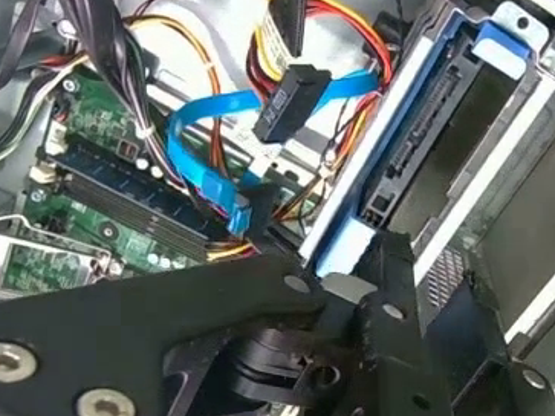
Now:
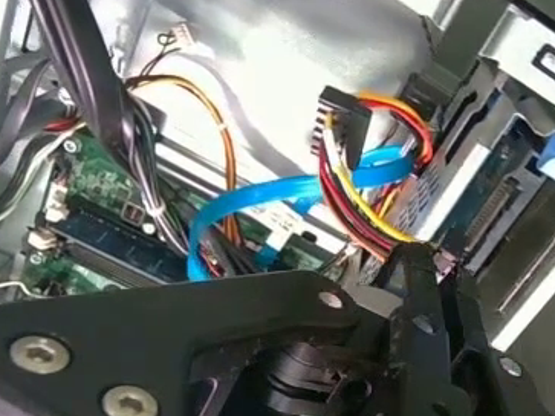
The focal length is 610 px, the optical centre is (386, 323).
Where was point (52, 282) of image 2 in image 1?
[52, 217]
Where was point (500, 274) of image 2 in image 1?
[446, 158]
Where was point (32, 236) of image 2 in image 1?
[34, 170]
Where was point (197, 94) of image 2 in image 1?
[185, 33]
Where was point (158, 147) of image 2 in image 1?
[150, 88]
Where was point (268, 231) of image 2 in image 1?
[250, 158]
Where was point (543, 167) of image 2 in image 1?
[477, 50]
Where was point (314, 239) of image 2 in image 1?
[296, 177]
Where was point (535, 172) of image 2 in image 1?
[472, 58]
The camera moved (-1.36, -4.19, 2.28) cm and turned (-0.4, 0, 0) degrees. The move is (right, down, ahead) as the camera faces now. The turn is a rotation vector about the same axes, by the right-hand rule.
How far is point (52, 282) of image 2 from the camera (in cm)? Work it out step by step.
Same point in image 1: (52, 217)
Lens distortion: small
With the camera's turn undone = (52, 217) rotated by (0.4, 0, 0) degrees = (52, 213)
Shift in y = 213 − 282 = -69 px
Pixels from centre = 213 − 323 = -110 px
Depth = (focal length × move down − pixels from centre × move ahead) / shift = (610 × (-4.19) − (-110) × 2.28) / (-69) = (-2555.9 − (-250.8)) / (-69) = -2305.1 / (-69) = 33.4 cm
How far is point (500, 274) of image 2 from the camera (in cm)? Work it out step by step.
Same point in image 1: (446, 158)
Lens distortion: small
With the camera's turn undone = (446, 158) rotated by (0.4, 0, 0) degrees = (446, 153)
Shift in y = 153 − 274 = -121 px
Pixels from centre = 153 − 323 = -170 px
Depth = (focal length × move down − pixels from centre × move ahead) / shift = (610 × (-4.19) − (-170) × 2.28) / (-121) = (-2555.9 − (-387.6)) / (-121) = -2168.3 / (-121) = 17.9 cm
